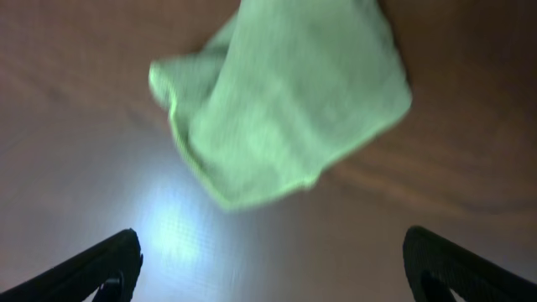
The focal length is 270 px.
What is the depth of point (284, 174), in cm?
24.7
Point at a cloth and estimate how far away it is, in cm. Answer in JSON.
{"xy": [289, 91], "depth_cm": 22.1}
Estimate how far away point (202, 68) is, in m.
0.23
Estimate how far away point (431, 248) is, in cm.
7.8
